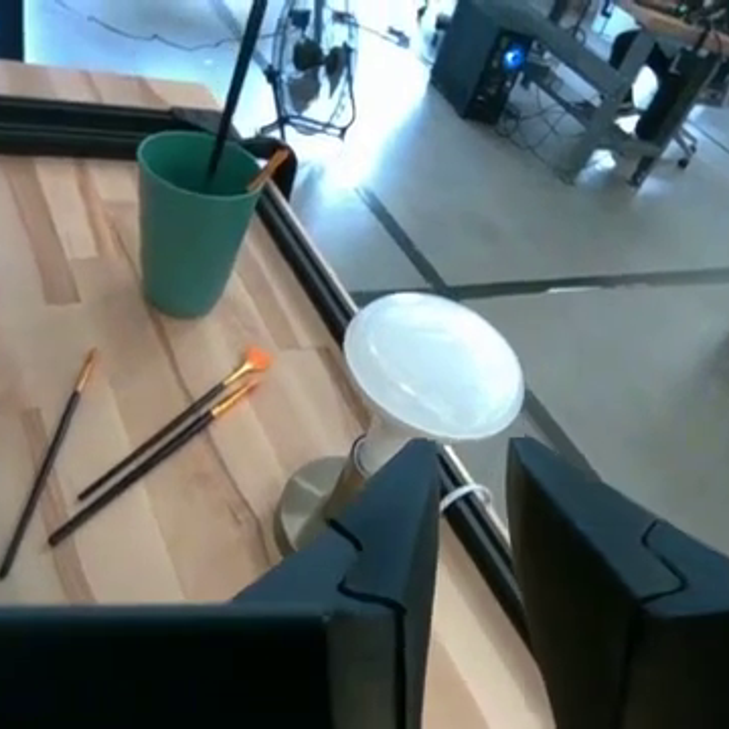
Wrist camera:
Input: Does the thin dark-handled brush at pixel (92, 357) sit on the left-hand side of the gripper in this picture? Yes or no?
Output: yes
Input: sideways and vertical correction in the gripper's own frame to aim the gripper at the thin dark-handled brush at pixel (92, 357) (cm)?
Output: 24.3cm left; 10.4cm down
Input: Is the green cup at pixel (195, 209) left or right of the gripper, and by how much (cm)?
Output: 16.5cm left
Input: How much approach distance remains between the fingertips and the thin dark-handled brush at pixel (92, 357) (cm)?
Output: 33.4cm
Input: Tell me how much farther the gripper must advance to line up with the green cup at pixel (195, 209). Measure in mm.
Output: 354mm
